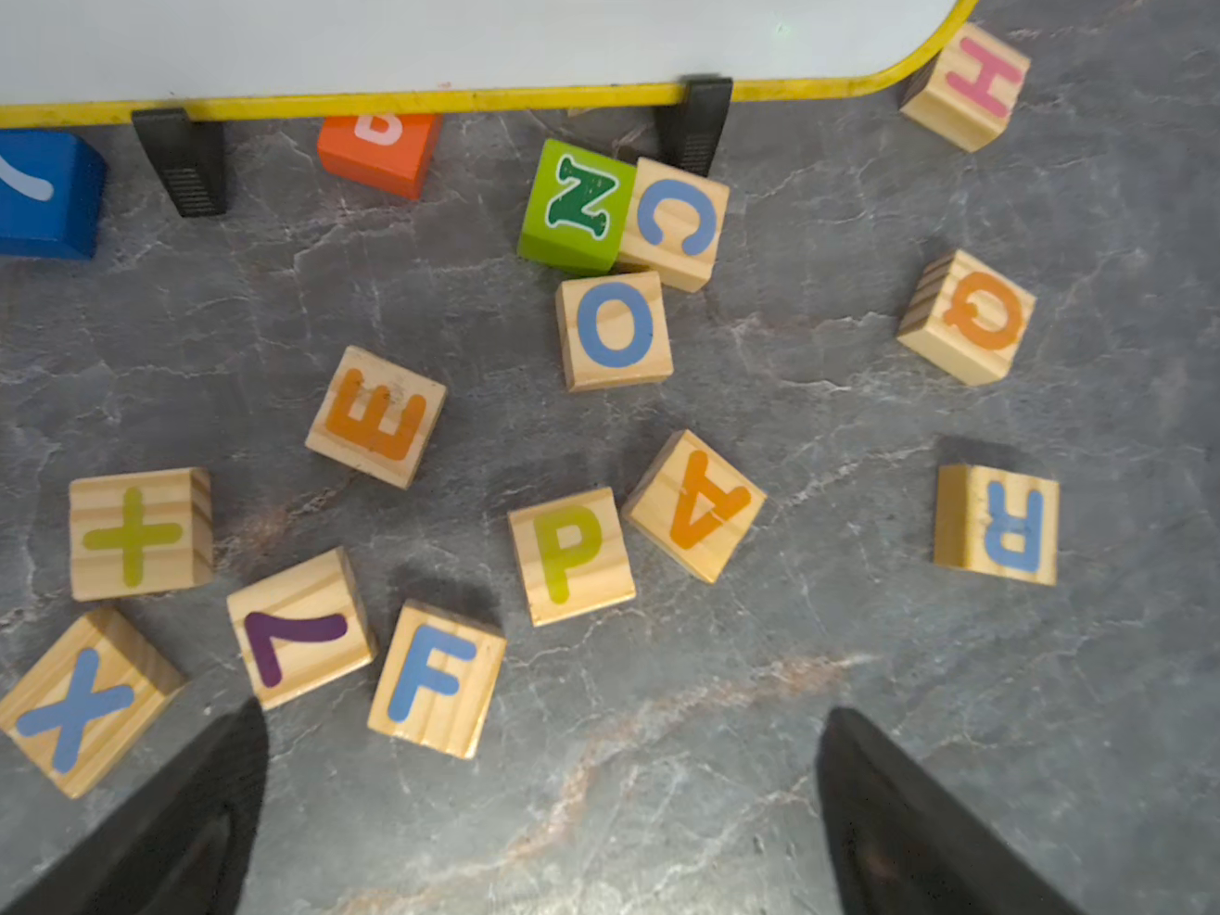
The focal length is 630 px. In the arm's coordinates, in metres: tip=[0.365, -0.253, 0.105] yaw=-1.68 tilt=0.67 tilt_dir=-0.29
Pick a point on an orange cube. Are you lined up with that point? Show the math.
Orange cube: at (376, 151)
Spot straight below the gripper: (485, 652)
Error right in the picture ≈ -0.033 m
Error up in the picture ≈ 0.131 m
Picture right, in the arm's axes = (cos(yaw), sin(yaw)) = (cos(-1.68), sin(-1.68)) = (-0.109, -0.994)
Picture up, in the arm's axes = (-sin(yaw), cos(yaw)) = (0.994, -0.109)
Move = error right · picture right + error up · picture up = -0.033 · (-0.109, -0.994) + 0.131 · (0.994, -0.109) = (0.134, 0.019) m
Target = tip + move = (0.365, -0.253) + (0.134, 0.019) = (0.499, -0.234) m
Length of the move = √(0.134² + 0.019²) = 0.135 m
Lined up (within 0.02 m)? 0.135 ≥ 0.02, so no
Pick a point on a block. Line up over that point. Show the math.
Block: at (98, 688)
Spot straight below the gripper: (485, 652)
Error right in the picture ≈ -0.097 m
Error up in the picture ≈ -0.007 m
Picture right, in the arm's axes = (cos(yaw), sin(yaw)) = (cos(-1.68), sin(-1.68)) = (-0.109, -0.994)
Picture up, in the arm's axes = (-sin(yaw), cos(yaw)) = (0.994, -0.109)
Move = error right · picture right + error up · picture up = -0.097 · (-0.109, -0.994) + (-0.007) · (0.994, -0.109) = (0.004, 0.097) m
Target = tip + move = (0.365, -0.253) + (0.004, 0.097) = (0.369, -0.156) m
Length of the move = √(0.004² + 0.097²) = 0.097 m
Lined up before the move (within 0.02 m)? 0.097 ≥ 0.02, so no
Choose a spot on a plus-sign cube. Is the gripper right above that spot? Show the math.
Plus-sign cube: at (141, 517)
Spot straight below the gripper: (485, 652)
Error right in the picture ≈ -0.090 m
Error up in the picture ≈ 0.033 m
Picture right, in the arm's axes = (cos(yaw), sin(yaw)) = (cos(-1.68), sin(-1.68)) = (-0.109, -0.994)
Picture up, in the arm's axes = (-sin(yaw), cos(yaw)) = (0.994, -0.109)
Move = error right · picture right + error up · picture up = -0.090 · (-0.109, -0.994) + 0.033 · (0.994, -0.109) = (0.043, 0.086) m
Target = tip + move = (0.365, -0.253) + (0.043, 0.086) = (0.408, -0.167) m
Length of the move = √(0.043² + 0.086²) = 0.096 m
Lined up (within 0.02 m)? 0.096 ≥ 0.02, so no
